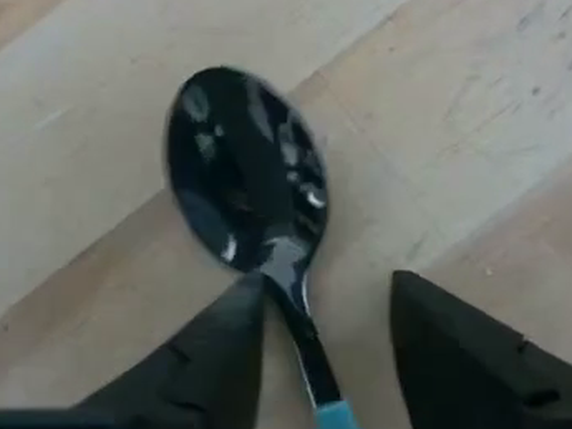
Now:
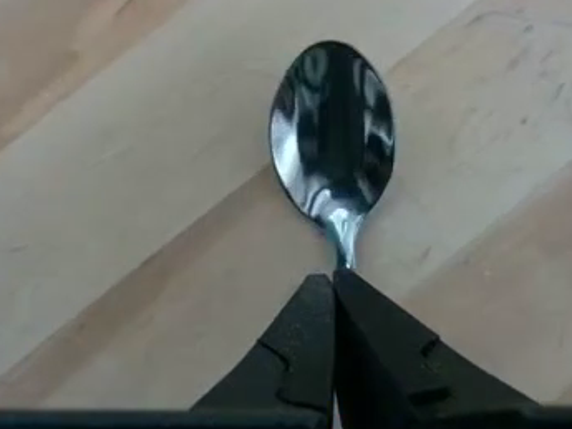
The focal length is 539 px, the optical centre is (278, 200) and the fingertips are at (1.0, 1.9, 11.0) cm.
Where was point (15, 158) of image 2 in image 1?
out of view
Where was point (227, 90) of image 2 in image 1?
[181, 50]
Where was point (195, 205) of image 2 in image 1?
[139, 188]
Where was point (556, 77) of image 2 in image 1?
out of view
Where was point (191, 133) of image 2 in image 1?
[136, 103]
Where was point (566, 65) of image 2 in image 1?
out of view
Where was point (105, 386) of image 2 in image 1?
[27, 395]
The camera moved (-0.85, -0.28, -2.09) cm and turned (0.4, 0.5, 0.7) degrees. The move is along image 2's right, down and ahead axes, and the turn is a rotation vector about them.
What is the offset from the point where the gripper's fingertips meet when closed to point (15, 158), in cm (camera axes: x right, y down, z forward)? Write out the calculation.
In image 1: out of view, so can't triangulate
Depth ≈ 12.7 cm
Right of the camera = (x − centre x) × depth ÷ focal length = (15 − 278) × 12.7 ÷ 539 = -6.2 cm
Down from the camera = (y − centre y) × depth ÷ focal length = (158 − 200) × 12.7 ÷ 539 = -1.0 cm
Offset = (right, down, depth) − fingertips = (-6.2, -1.0, 12.7) − (1.0, 1.9, 11.0) = (-7.2, -2.9, 1.7) cm
Between the fingers? no
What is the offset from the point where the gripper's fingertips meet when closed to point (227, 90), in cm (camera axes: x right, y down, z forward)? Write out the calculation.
In image 1: (181, 50)
Lens distortion: small
Corrected for the turn = (181, 50) rotated by (-0.4, -0.5, -0.7) degrees = (175, 55)
Parallax in x = 175 − 227 = -52 px
Pixels from centre = 175 − 278 = -103 px
Depth = (focal length × move right − pixels from centre × move ahead) ÷ parallax = (539 × (-0.85) − (-103) × (-2.09)) ÷ (-52) = (-458.15 − 215.27) ÷ (-52) = -673.42 ÷ (-52) = 13.0 cm
Right of the camera = (x − centre x) × depth ÷ focal length = (227 − 278) × 13.0 ÷ 539 = -1.2 cm
Down from the camera = (y − centre y) × depth ÷ focal length = (90 − 200) × 13.0 ÷ 539 = -2.7 cm
Offset = (right, down, depth) − fingertips = (-1.2, -2.7, 13.0) − (1.0, 1.9, 11.0) = (-2.2, -4.6, 2.0) cm
Between the fingers? no
